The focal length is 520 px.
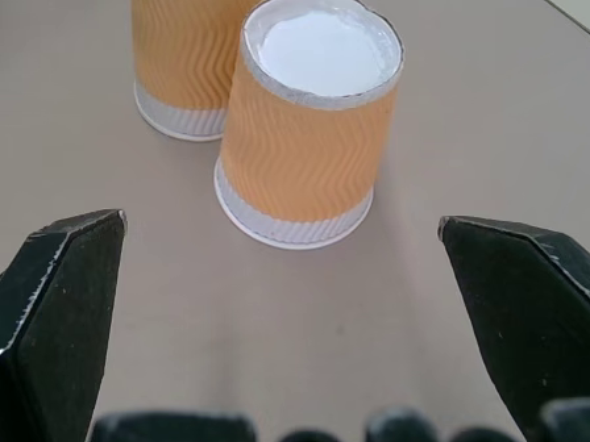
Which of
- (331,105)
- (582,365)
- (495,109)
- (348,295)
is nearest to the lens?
(582,365)

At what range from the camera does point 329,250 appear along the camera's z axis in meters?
0.228

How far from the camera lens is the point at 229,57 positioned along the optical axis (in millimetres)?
220

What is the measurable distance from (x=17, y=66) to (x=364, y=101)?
18.7cm

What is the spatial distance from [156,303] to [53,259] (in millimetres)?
142

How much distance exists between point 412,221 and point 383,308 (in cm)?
4.5

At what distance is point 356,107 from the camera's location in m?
0.177

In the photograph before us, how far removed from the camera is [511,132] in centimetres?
27.5

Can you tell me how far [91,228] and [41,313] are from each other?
0.077ft

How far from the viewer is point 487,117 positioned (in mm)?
277

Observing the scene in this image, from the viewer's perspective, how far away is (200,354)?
0.197 metres

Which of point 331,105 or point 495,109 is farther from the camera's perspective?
point 495,109

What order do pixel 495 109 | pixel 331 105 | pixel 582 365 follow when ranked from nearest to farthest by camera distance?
pixel 582 365 → pixel 331 105 → pixel 495 109

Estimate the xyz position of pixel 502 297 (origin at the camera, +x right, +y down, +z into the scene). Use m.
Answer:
(0.033, 0.012, 0.086)

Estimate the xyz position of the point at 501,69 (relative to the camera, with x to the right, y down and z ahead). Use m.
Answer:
(0.115, -0.086, 0.298)

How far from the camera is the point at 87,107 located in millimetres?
246

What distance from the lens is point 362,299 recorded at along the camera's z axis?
0.218 meters

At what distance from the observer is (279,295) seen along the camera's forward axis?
21.4 centimetres

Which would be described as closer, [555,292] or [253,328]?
[555,292]

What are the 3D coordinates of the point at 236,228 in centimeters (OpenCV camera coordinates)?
(-2.6, 0.3, 22.6)

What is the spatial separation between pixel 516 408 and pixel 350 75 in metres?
0.123

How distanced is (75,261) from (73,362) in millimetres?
14
